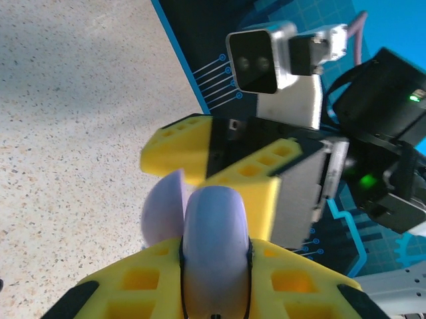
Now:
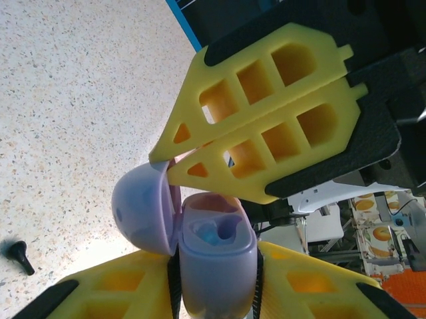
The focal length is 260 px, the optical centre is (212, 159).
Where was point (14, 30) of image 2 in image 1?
[70, 94]
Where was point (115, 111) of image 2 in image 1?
[135, 175]
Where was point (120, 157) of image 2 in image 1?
[128, 218]
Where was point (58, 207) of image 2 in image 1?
[52, 252]
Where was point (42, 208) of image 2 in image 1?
[35, 249]
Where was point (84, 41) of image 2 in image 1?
[123, 113]
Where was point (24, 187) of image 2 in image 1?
[27, 222]
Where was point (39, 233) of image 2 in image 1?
[21, 277]
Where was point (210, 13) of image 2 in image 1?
[234, 114]
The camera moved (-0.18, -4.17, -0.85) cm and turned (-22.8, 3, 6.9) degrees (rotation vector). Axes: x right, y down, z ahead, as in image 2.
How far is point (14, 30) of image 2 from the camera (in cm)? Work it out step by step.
Same point in image 1: (70, 94)
Lens distortion: small
Corrected for the turn = (70, 94) rotated by (22.8, -3, -6.9) degrees = (5, -15)
Disparity in y = -15 - 30 = -45 px
Pixels from centre = -15 - 159 = -174 px
Depth = (focal length * move down - pixels from centre * move ahead) / disparity = (260 * (-4.17) - (-174) * (-0.85)) / (-45) = (-1084.2 - 147.9) / (-45) = -1232.1 / (-45) = 27.4 cm
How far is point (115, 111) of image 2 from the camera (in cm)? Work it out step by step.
Same point in image 1: (135, 175)
Lens distortion: small
Corrected for the turn = (135, 175) rotated by (22.8, -3, -6.9) degrees = (112, 79)
Disparity in y = 79 - 111 = -32 px
Pixels from centre = 79 - 159 = -80 px
Depth = (focal length * move down - pixels from centre * move ahead) / disparity = (260 * (-4.17) - (-80) * (-0.85)) / (-32) = (-1084.2 - 68) / (-32) = -1152.2 / (-32) = 36.0 cm
